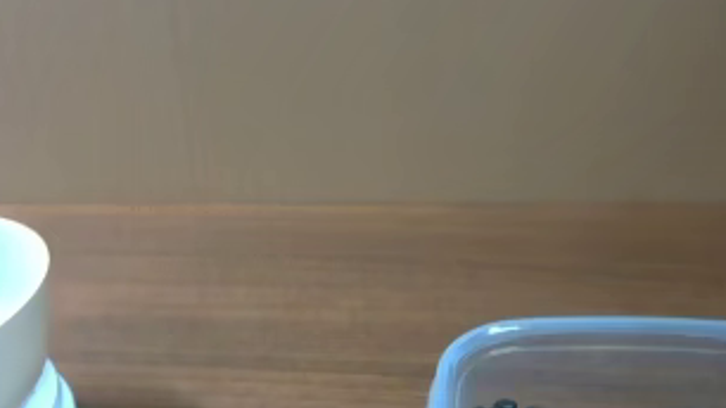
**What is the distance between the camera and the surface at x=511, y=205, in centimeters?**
approx. 62.3 cm

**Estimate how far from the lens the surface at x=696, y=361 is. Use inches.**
approx. 12.8 in

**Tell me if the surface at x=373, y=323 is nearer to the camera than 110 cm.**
yep

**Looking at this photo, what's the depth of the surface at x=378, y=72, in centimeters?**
approx. 59.6 cm

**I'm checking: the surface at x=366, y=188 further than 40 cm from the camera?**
yep

